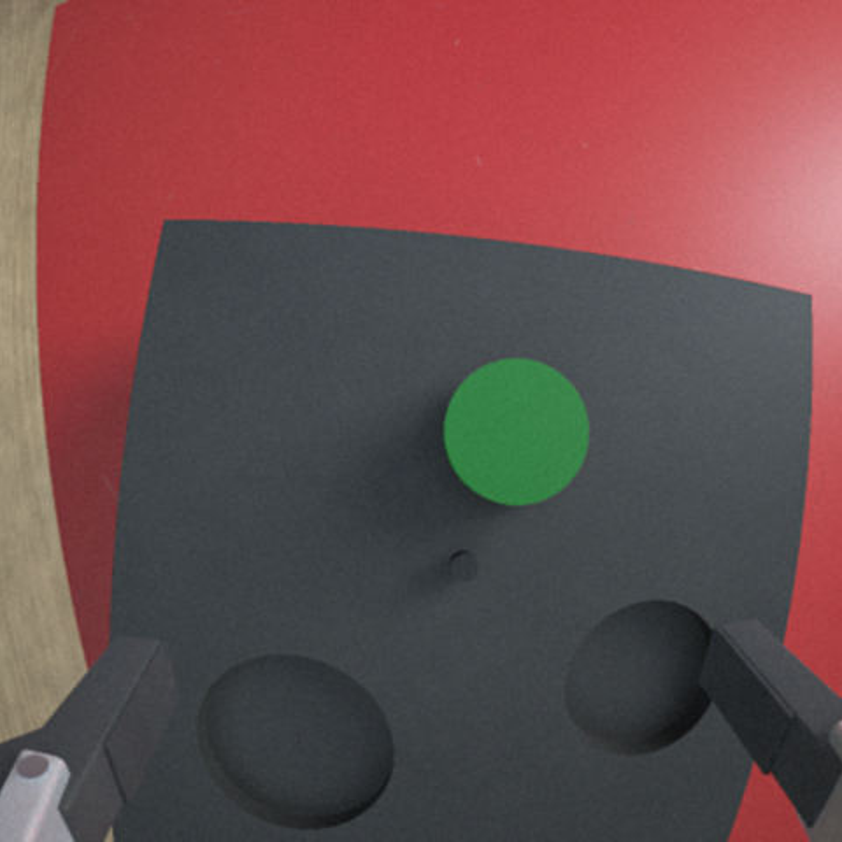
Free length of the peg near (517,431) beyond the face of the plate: 1.4cm
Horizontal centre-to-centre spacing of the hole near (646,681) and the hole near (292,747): 8.6cm
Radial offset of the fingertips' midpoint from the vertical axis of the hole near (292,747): 5.0cm
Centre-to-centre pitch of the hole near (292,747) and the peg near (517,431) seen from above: 9.1cm
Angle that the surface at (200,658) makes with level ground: 0 degrees
